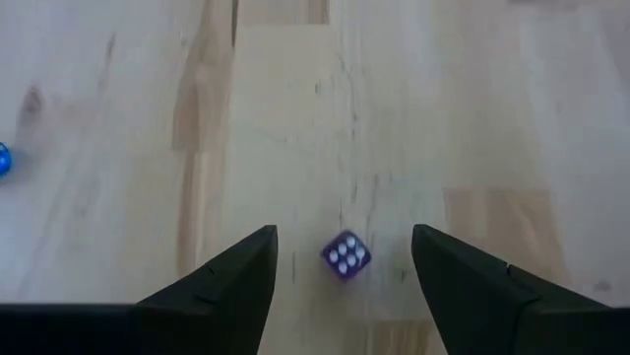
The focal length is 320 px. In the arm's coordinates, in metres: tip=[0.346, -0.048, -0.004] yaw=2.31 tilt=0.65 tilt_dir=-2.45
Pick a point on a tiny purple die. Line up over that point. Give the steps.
Tiny purple die: pixel (344, 257)
Where the gripper would land: (345, 238)
Error right in the image ≈ -0.001 m
Error up in the image ≈ -0.007 m
Image right, in the arm's axes = (cos(yaw), sin(yaw)) = (cos(2.31), sin(2.31)) = (-0.674, 0.739)
Image up, in the arm's axes = (-sin(yaw), cos(yaw)) = (-0.739, -0.674)
Move = error right * image right + error up * image up = -0.001 * (-0.674, 0.739) + (-0.007) * (-0.739, -0.674) = (0.006, 0.004) m
Target = tip + move = (0.346, -0.048) + (0.006, 0.004) = (0.352, -0.044) m
Length of the move = sqrt(0.006^2 + 0.004^2) = 0.007 m
Already lined up (within 0.02 m)? 0.007 < 0.02, so yes
